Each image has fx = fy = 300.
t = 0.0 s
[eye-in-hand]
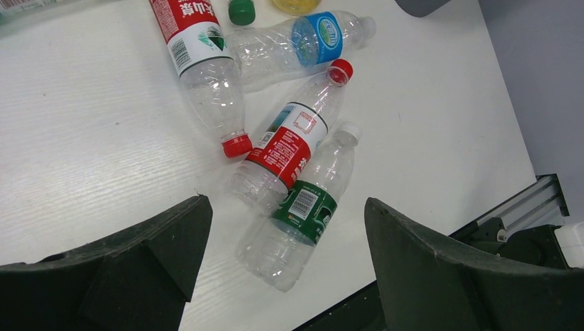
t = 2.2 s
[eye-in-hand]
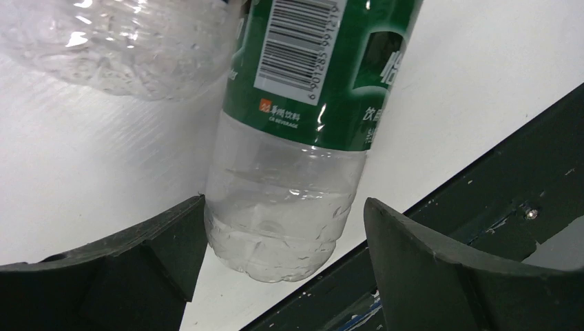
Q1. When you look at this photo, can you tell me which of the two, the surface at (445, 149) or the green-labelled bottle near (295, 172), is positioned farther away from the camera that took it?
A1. The surface at (445, 149) is more distant.

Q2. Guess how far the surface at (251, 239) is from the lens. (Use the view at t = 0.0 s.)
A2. Roughly 35.7 centimetres.

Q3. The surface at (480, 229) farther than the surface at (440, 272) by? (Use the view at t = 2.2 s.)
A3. Roughly 17.0 centimetres.

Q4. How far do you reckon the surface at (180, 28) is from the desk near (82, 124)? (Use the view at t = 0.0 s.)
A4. Approximately 14.3 centimetres.

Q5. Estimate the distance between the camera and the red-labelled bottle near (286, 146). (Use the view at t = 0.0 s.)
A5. Around 33.1 centimetres.

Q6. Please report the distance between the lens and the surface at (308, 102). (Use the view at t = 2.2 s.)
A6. I'd say 9.4 centimetres.

